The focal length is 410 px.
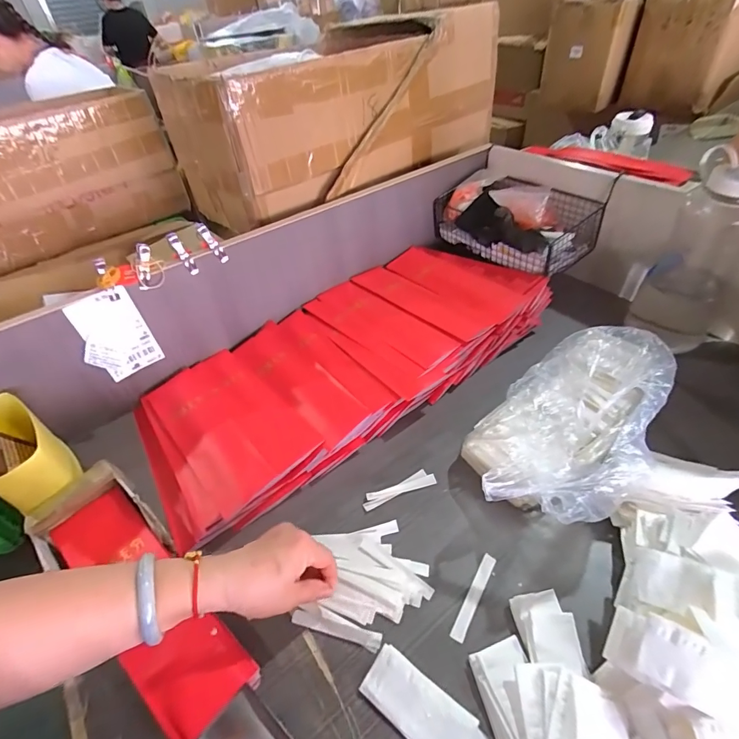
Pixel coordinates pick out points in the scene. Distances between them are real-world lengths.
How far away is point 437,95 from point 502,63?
4.917 ft

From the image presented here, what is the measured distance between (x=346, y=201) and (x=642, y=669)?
69.1 cm

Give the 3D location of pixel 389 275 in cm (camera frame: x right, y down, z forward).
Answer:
(3.8, -17.7, 77.1)

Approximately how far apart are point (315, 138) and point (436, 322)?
355 millimetres

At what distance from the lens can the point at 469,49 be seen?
0.773 m

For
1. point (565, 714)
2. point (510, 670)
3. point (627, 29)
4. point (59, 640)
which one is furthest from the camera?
point (627, 29)

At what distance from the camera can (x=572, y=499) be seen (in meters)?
0.372

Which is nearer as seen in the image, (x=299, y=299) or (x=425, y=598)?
(x=425, y=598)

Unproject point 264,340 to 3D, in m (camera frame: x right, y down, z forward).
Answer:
(-0.178, -0.050, 0.691)

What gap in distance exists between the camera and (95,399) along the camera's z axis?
23.89 inches

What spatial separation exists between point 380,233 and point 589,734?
724mm

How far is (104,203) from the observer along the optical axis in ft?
3.348

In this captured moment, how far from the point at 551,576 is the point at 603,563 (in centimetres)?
6.0

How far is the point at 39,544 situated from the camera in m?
0.454

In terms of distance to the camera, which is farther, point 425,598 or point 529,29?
point 529,29

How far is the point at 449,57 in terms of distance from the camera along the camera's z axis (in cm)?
74.8

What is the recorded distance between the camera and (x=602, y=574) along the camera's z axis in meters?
0.431

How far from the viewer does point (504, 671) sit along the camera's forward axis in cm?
36.3

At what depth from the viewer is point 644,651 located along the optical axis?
1.046 feet

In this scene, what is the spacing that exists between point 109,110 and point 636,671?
132.7 centimetres

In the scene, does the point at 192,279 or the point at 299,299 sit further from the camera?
the point at 299,299

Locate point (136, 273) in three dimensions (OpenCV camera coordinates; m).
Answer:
(-0.314, -0.129, 0.551)

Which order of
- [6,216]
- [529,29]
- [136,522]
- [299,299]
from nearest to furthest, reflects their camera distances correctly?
[136,522] < [299,299] < [6,216] < [529,29]
